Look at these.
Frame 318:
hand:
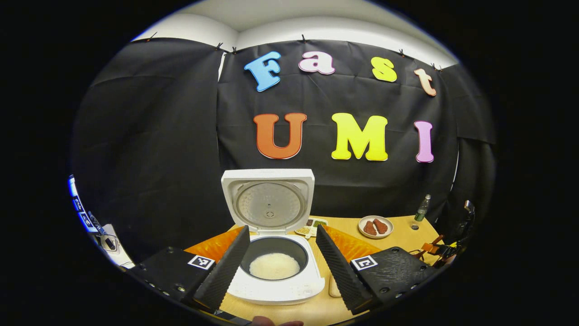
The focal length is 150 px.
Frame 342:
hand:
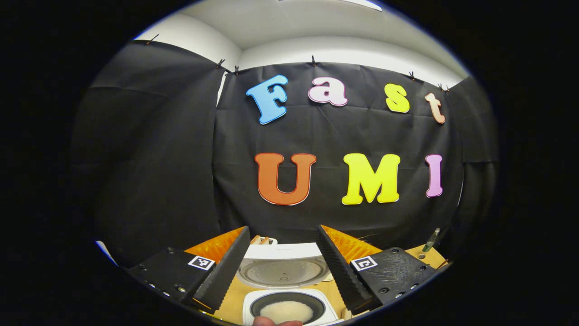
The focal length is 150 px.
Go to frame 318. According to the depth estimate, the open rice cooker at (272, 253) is 15.4 inches from the camera.
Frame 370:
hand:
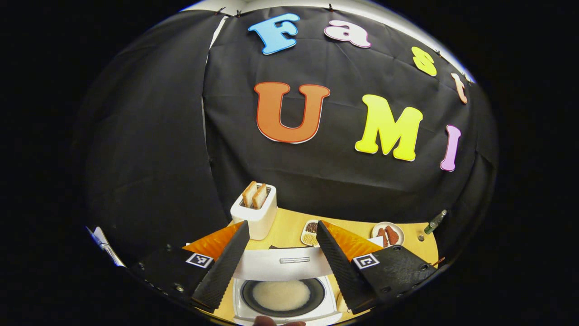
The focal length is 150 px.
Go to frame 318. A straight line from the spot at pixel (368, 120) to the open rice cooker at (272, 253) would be 33.1 inches long.
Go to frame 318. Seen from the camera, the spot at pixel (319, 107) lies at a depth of 28.8 inches.
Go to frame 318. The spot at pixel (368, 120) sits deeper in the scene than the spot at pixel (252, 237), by 11.1 inches.
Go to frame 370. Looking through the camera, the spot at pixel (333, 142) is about 22.5 inches away.
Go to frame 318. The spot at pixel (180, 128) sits 24.1 inches from the camera.
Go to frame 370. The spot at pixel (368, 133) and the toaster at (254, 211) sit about 21.6 inches from each other.
